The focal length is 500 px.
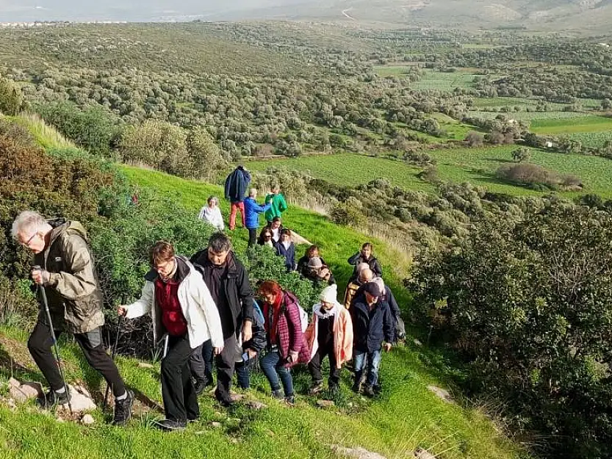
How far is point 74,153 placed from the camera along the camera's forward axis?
13.2m

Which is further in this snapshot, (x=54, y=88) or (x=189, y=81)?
(x=189, y=81)

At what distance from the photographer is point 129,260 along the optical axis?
734 centimetres

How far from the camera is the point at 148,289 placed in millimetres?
4573

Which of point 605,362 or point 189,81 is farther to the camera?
point 189,81

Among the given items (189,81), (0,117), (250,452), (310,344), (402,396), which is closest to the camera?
(250,452)

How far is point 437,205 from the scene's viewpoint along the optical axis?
41013 mm

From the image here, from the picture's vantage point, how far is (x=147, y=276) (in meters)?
4.50

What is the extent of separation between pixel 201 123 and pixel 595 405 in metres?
51.7

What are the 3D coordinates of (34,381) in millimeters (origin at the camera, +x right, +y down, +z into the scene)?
(-2641, 1481, 4832)

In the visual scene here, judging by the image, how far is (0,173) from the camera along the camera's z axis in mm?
9329

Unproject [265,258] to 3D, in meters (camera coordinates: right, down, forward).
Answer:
(-0.66, 0.48, 8.23)

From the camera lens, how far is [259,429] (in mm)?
4957

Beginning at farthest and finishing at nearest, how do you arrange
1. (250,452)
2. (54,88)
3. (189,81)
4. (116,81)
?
(189,81) → (116,81) → (54,88) → (250,452)

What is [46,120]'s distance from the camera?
77.8ft

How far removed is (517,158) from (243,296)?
66.0 metres

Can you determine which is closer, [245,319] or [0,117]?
[245,319]

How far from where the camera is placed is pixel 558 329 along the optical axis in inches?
350

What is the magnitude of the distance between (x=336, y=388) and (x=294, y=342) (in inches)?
61.7

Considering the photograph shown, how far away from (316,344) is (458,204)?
1555 inches

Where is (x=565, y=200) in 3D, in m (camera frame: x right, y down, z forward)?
(23.68, -2.62, 46.93)

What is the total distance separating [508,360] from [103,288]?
7.40m

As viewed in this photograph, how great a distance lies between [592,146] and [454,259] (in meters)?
73.9
